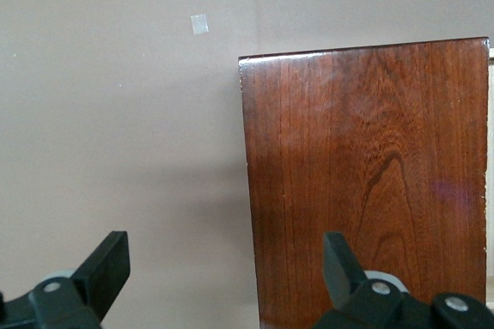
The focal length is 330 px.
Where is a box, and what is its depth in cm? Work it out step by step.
Pixel: (367, 177)
Opposite edges: (250, 196), (484, 177)
Size in pixels = √((484 - 250)² + (196 - 177)²) = 235 px
Real size ≈ 25.1 cm
Distance = focal length · real size / size in pixels = 330 · 25.1 / 235 = 35.2 cm
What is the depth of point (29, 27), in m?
0.543
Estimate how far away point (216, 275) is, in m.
0.591
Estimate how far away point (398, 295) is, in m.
0.101
